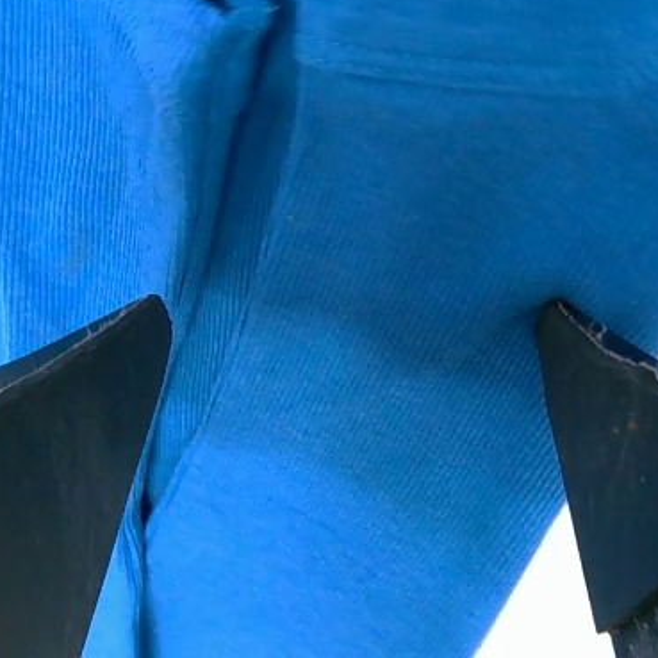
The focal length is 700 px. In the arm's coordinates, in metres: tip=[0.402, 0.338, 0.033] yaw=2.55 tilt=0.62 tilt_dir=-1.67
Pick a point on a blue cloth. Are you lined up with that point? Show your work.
Blue cloth: at (359, 79)
Spot straight below the gripper: (364, 304)
Gap right in the picture ≈ -0.002 m
Gap up in the picture ≈ 0.049 m
Picture right, in the arm's axes = (cos(yaw), sin(yaw)) = (cos(2.55), sin(2.55)) = (-0.830, 0.558)
Picture up, in the arm's axes = (-sin(yaw), cos(yaw)) = (-0.558, -0.830)
Move = gap right × picture right + gap up × picture up = -0.002 × (-0.830, 0.558) + 0.049 × (-0.558, -0.830) = (-0.026, -0.042) m
Target = tip + move = (0.402, 0.338) + (-0.026, -0.042) = (0.376, 0.296) m
Length of the move = √((-0.026)² + (-0.042)²) = 0.049 m
Lined up (within 0.02 m)? 0.049 ≥ 0.02, so no
